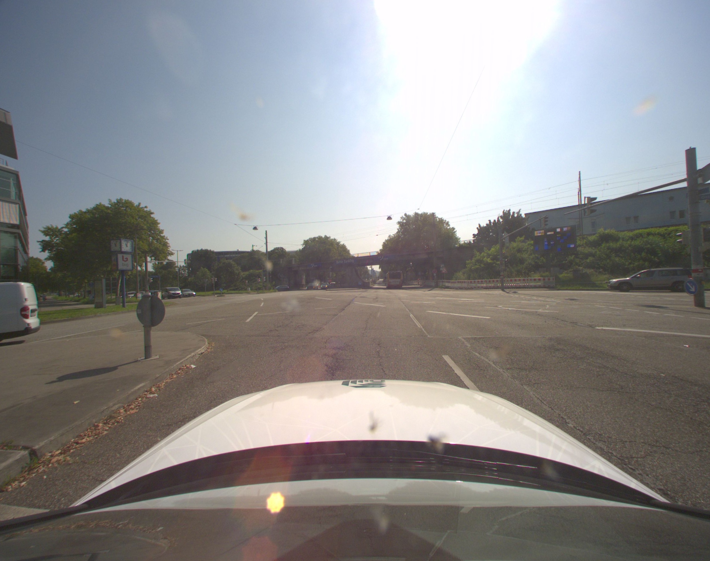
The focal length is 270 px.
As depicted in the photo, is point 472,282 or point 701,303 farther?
point 472,282

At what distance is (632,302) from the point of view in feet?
42.2

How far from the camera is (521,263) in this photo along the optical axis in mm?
32730

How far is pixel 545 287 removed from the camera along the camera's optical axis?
89.0ft

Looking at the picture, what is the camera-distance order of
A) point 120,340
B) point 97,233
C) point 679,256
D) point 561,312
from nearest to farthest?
point 120,340
point 561,312
point 679,256
point 97,233

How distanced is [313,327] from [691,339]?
9267mm

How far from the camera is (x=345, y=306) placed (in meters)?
15.0

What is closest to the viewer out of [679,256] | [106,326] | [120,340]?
[120,340]

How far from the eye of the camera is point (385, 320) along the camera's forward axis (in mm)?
9709

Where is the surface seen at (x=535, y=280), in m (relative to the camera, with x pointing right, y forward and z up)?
(18.08, 27.42, -0.12)

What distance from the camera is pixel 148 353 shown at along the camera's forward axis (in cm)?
496

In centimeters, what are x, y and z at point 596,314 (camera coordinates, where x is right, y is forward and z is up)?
(865, 973, -127)

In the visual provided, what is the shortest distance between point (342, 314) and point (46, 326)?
976 cm

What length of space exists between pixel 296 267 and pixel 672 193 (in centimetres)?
7730

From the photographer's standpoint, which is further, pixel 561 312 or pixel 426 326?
pixel 561 312

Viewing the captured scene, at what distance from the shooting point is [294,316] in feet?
36.6

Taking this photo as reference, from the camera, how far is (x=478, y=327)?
799cm

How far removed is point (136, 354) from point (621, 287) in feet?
90.8

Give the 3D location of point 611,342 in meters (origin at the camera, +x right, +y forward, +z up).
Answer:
(5.48, 5.78, -1.37)

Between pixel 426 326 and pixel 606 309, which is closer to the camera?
pixel 426 326

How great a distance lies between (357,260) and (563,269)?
37667 mm

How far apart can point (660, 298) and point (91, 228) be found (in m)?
59.6

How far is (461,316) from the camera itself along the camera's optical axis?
10.5 metres
